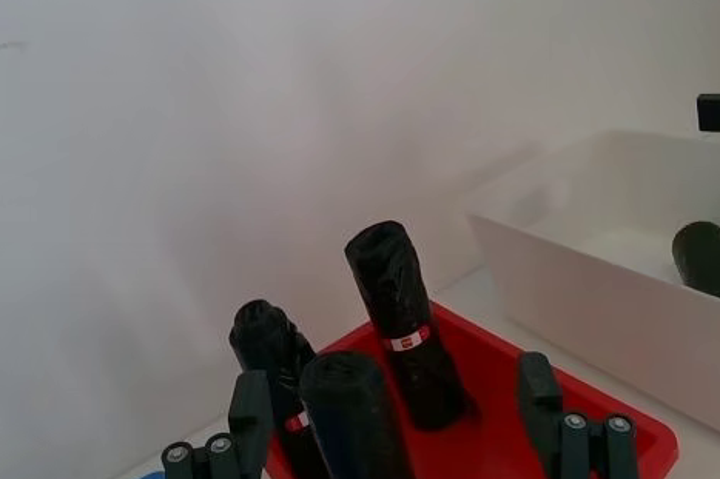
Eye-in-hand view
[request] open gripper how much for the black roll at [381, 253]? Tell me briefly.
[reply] Best guess: 3.8 centimetres.
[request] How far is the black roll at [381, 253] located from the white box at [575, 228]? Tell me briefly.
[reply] Around 29.2 centimetres.
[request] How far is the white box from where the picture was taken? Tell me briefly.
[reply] The camera is 60.6 centimetres from the white box.
